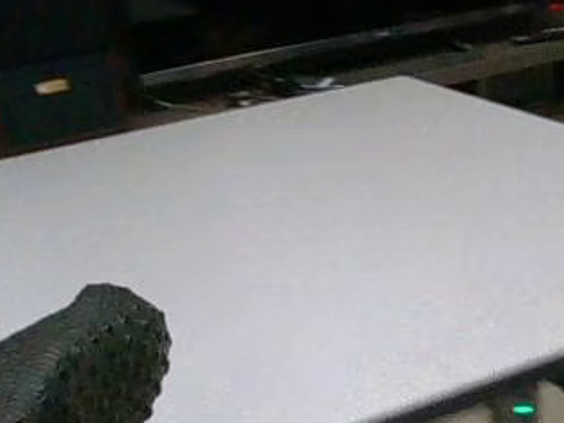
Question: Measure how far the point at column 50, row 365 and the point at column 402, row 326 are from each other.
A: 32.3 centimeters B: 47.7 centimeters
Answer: A: 32.3 centimeters

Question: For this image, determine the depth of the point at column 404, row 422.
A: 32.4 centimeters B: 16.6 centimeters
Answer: A: 32.4 centimeters

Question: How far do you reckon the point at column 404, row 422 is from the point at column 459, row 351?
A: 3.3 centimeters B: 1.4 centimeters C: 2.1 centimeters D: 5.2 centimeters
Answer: D: 5.2 centimeters

